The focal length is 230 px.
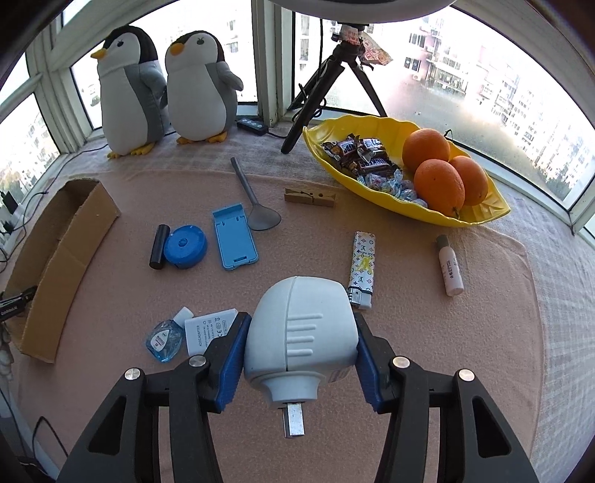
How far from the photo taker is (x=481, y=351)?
0.569 feet

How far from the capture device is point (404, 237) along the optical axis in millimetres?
247

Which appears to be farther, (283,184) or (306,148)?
(306,148)

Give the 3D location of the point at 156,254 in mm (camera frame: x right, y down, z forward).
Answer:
(-154, -4, 216)

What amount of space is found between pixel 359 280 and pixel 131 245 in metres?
0.274

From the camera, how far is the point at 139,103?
28.0 centimetres

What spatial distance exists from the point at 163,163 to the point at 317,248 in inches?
12.40

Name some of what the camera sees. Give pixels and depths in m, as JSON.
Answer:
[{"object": "black cylinder", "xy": [159, 247], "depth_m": 0.220}, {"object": "blue phone stand", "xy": [234, 242], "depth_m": 0.236}, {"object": "small white bottle", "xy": [450, 266], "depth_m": 0.208}, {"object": "patterned lighter", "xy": [363, 268], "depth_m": 0.215}, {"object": "grey spoon", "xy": [255, 204], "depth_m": 0.259}, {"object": "wooden clothespin", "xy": [309, 197], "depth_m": 0.261}]

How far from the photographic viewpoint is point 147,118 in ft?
1.016

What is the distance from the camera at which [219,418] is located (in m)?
0.150

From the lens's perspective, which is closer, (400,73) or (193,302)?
(193,302)

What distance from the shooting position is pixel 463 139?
1.123 ft

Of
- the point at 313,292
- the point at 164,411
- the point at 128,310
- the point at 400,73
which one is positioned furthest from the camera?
the point at 400,73

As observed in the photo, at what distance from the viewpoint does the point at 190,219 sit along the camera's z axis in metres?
0.258

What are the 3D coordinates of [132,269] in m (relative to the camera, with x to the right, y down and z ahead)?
(-0.196, 0.014, 0.220)

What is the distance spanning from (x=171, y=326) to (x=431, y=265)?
273 millimetres

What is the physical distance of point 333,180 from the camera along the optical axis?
298 mm

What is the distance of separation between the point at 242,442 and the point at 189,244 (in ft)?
0.652
